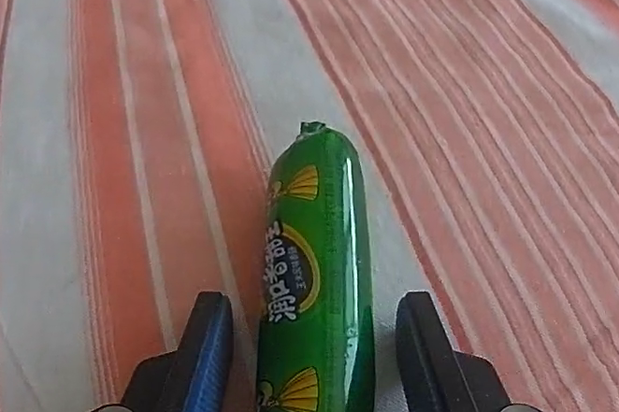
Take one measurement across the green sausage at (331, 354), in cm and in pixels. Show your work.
Real span ≈ 2.2 cm
Edge pixels: (257, 354), (375, 354)
Apparent span = 375 - 257 = 118 px
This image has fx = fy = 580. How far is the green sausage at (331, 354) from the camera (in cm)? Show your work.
Depth = focal length · real span / apparent span = 580 · 2.2 / 118 = 10.8 cm
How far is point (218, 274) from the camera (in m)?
0.136
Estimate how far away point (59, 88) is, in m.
0.179
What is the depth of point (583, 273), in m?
0.133
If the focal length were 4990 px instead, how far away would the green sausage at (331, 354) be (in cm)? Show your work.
Depth = focal length · real span / apparent span = 4990 · 2.2 / 118 = 93.0 cm
